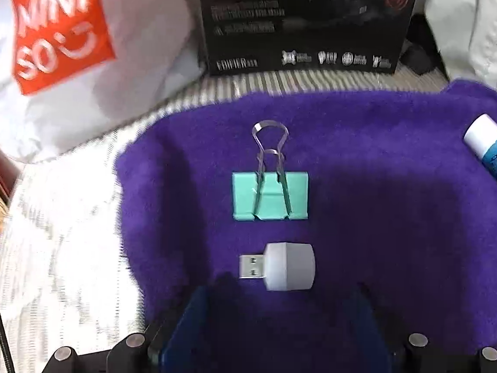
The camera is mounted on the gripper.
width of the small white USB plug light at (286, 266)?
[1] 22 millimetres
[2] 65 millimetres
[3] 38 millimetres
[1] 22 millimetres
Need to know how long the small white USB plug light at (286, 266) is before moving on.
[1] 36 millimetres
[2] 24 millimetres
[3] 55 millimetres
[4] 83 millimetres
[1] 36 millimetres
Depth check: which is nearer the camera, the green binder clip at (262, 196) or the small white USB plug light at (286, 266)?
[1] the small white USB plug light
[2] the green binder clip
[1] the small white USB plug light
